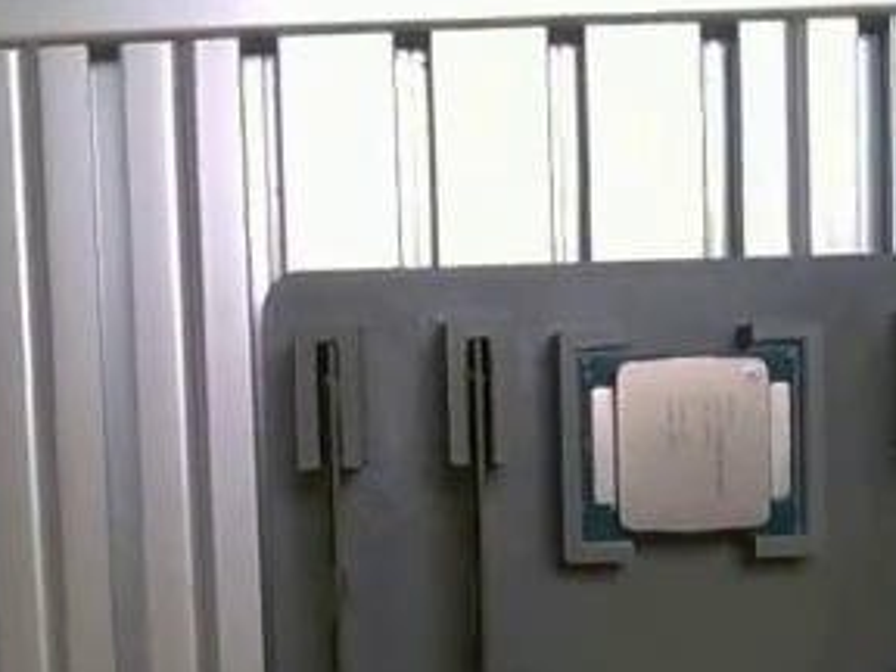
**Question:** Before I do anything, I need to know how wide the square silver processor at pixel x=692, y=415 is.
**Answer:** 0.04 metres.

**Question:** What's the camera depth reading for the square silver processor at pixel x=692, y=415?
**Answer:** 0.30 metres.

